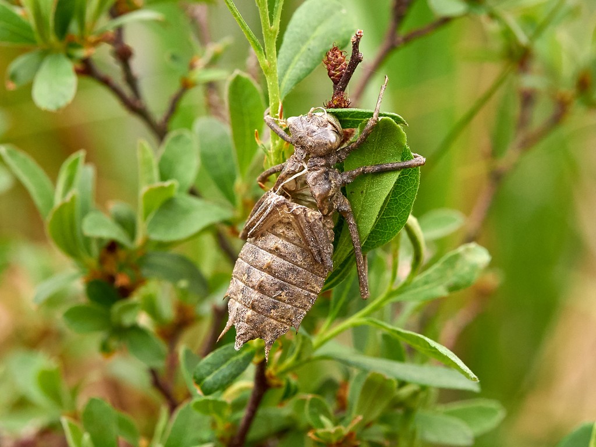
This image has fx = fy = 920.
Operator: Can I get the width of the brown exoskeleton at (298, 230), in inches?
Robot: 0.4 inches
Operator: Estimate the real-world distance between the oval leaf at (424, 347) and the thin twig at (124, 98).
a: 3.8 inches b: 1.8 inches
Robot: b
